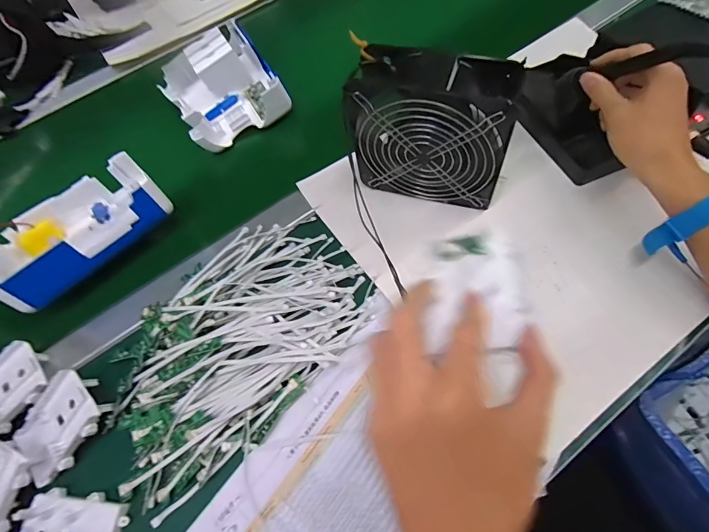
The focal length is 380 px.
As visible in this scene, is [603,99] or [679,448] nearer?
[603,99]

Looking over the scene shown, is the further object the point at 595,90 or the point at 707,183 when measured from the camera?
the point at 595,90

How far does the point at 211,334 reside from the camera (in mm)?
371

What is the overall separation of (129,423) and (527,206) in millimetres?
460

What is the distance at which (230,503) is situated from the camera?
12.99 inches

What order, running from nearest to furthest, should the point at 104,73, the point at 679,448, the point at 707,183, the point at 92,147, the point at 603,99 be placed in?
the point at 707,183 → the point at 603,99 → the point at 679,448 → the point at 104,73 → the point at 92,147

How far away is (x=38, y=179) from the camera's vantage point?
27.89 inches

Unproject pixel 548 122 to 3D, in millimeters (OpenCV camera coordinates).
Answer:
(225, -165, 432)

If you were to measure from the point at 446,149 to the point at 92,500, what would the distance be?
439 millimetres

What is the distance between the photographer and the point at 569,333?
1.241 feet

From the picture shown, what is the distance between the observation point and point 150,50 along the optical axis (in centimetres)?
66.4

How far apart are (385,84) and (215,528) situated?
40.8cm

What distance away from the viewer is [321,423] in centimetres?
34.8

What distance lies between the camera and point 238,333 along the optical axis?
0.366 metres

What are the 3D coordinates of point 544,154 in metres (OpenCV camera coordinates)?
(0.227, -0.132, 0.444)

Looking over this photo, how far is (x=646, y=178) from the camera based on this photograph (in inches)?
13.42

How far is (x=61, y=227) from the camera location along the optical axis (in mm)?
490

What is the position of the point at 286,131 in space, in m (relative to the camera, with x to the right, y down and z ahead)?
(-0.096, -0.194, 0.558)

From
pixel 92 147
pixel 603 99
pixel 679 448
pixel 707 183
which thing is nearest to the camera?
pixel 707 183

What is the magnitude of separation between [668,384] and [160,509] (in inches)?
21.89

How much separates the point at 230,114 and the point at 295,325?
0.333m

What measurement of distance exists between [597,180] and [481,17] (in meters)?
0.624

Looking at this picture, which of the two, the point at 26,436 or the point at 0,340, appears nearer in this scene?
the point at 26,436
